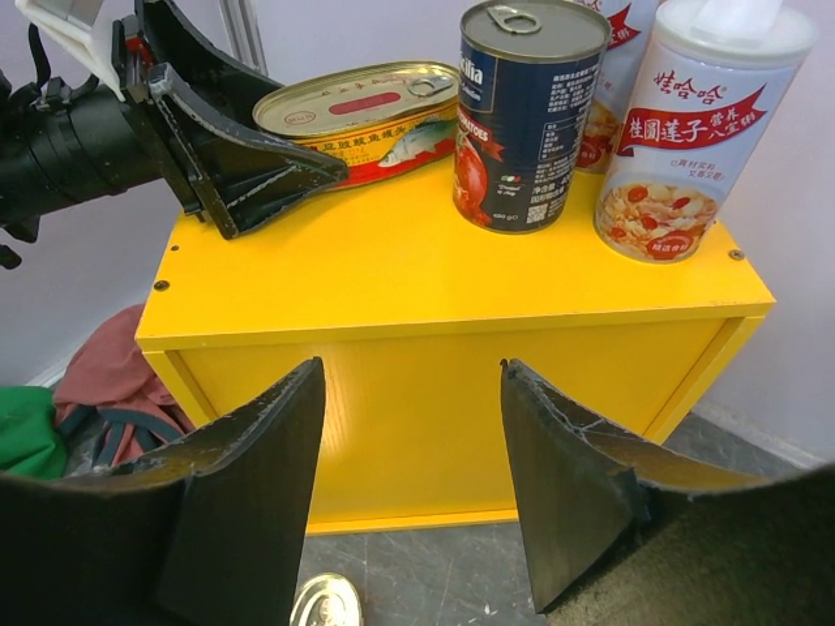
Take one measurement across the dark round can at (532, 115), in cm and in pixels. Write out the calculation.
True span ~ 6.7 cm
Edges: (458, 112), (586, 118)
Span in the image = sqrt((586 - 458)**2 + (118 - 112)**2) = 128 px
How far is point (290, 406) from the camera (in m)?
0.107
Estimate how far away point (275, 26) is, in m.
0.692
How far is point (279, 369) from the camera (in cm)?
29.6
